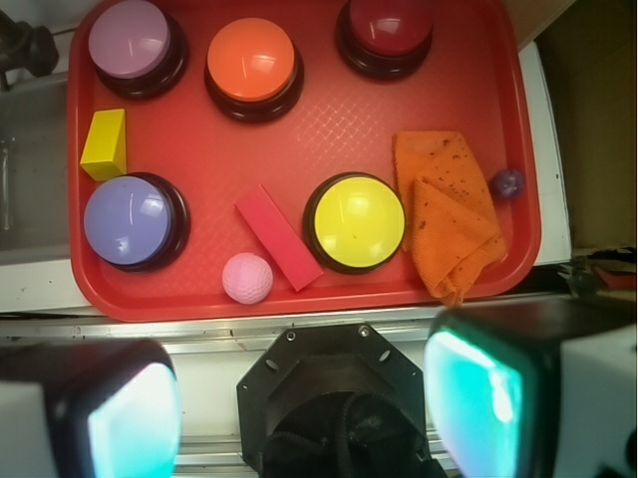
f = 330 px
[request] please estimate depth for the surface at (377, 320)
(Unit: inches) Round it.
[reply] 12 in.
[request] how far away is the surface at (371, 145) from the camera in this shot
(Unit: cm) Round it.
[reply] 30 cm.
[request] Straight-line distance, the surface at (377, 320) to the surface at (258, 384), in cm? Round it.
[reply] 12 cm.
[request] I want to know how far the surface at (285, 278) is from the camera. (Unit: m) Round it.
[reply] 0.29 m.
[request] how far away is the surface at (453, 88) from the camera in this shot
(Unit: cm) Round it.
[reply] 31 cm.
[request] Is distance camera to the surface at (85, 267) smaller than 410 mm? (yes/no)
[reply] Yes.
